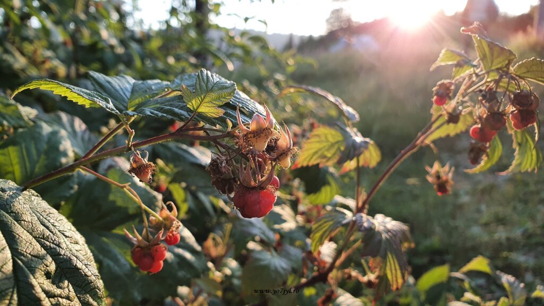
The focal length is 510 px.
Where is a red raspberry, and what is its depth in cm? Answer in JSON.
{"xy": [254, 201], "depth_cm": 20.9}
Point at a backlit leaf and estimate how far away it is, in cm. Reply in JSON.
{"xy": [70, 93], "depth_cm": 21.6}
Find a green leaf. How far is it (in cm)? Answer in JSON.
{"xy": [185, 112], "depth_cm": 21.6}
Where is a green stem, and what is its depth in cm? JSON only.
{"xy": [118, 151], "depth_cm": 21.5}
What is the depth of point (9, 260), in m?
0.182
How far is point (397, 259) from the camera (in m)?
0.322
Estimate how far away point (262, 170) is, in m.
0.217
